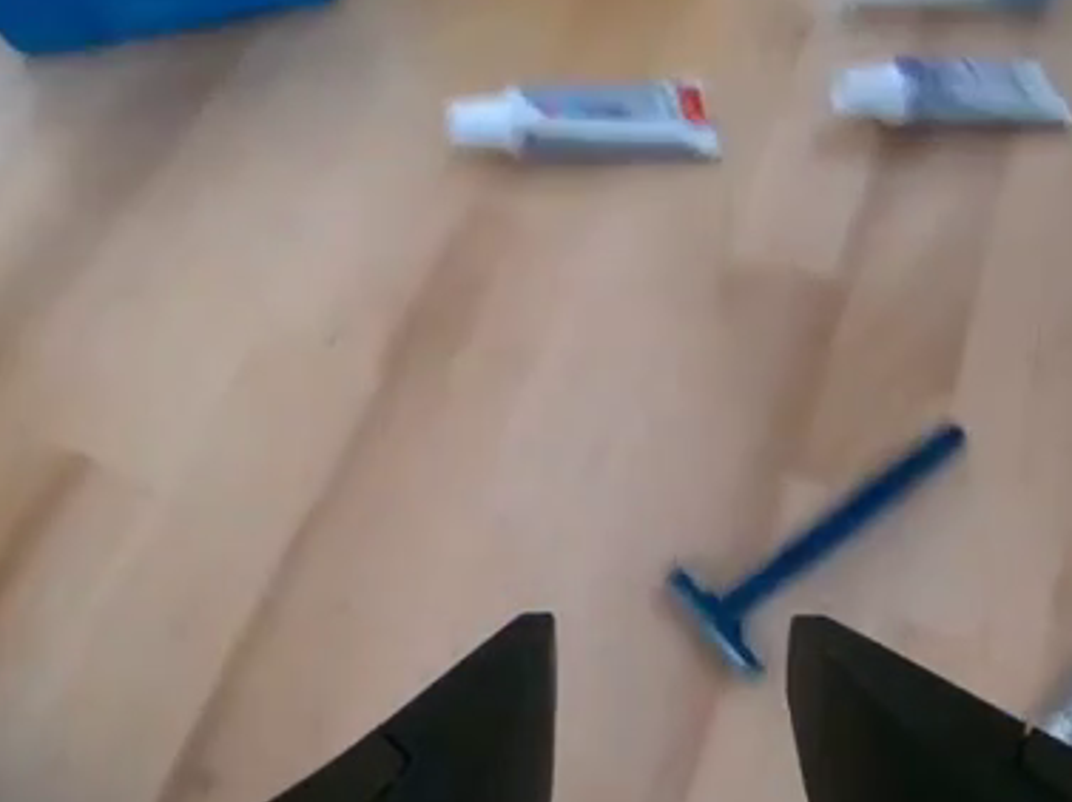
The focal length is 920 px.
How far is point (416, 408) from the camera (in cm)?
30.4
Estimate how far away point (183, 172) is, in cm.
33.3
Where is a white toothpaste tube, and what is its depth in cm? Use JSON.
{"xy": [632, 120], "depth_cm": 33.9}
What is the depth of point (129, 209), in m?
0.33
